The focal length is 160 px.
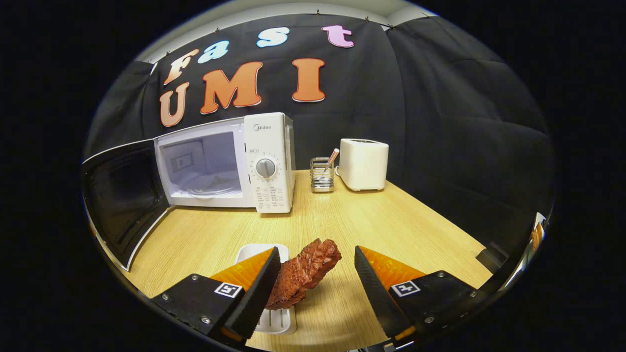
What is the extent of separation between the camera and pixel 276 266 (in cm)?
12.2

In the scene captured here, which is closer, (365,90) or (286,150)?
(286,150)

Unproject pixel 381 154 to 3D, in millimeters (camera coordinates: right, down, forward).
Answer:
(194, -70, 414)

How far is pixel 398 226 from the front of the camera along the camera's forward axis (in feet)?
0.921

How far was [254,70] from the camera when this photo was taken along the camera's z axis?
1.911 ft

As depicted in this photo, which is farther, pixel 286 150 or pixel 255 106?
pixel 255 106

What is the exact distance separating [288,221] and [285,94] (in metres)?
0.642

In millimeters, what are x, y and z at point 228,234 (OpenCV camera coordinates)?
(-179, 137, 278)

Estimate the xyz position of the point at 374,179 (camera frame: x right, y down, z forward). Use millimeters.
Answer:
(181, 10, 443)

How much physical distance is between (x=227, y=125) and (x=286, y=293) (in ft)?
1.160

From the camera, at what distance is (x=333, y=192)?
48.7cm

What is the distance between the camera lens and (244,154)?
0.325 metres

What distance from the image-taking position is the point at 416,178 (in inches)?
27.29

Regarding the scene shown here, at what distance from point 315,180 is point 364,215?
8.12 inches

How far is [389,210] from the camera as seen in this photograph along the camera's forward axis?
34.9 cm

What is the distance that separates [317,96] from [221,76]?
0.543 m

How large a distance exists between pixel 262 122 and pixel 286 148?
3.26 inches

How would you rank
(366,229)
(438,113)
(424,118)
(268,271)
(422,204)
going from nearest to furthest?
(268,271) < (366,229) < (422,204) < (438,113) < (424,118)

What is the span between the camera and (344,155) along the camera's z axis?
0.537m

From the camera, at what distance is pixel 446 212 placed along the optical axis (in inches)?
21.08

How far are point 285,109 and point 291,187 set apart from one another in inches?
19.27

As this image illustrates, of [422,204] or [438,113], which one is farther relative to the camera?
[438,113]

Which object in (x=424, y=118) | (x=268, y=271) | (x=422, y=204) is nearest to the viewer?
(x=268, y=271)
